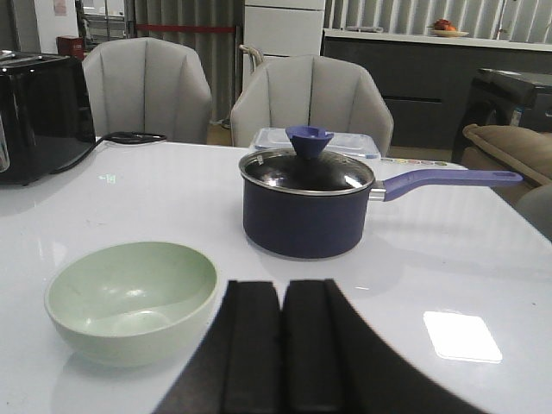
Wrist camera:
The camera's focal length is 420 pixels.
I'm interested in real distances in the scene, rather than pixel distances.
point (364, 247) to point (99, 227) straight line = 344 millimeters
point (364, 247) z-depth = 546 millimeters
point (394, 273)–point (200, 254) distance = 231 millimeters
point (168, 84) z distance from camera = 1416 millimeters
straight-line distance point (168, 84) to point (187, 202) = 888 millimeters
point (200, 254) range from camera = 402 millimeters
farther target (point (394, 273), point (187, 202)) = point (187, 202)
